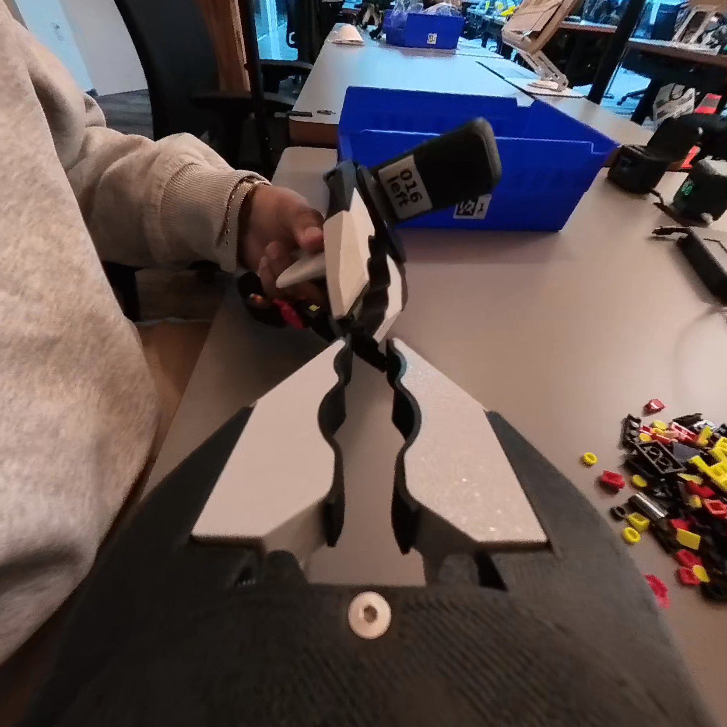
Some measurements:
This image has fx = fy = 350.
the depth at the build near <290, 310>? Give it in centimeters. -> ~21.2 centimetres.
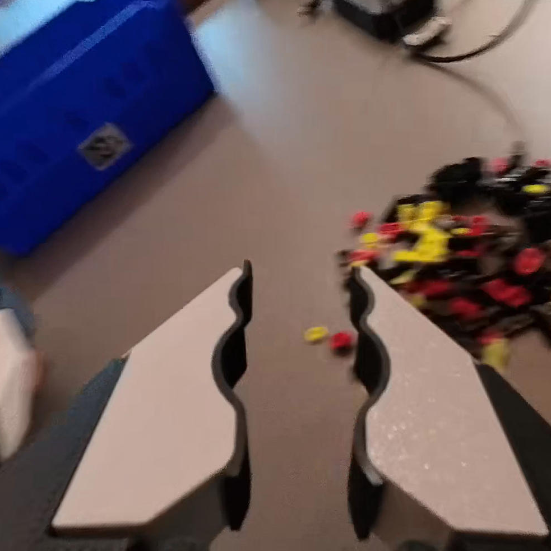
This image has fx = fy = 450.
the depth at the blue bin near <63, 125>? Give it in centimeters. -> ~41.9 centimetres.
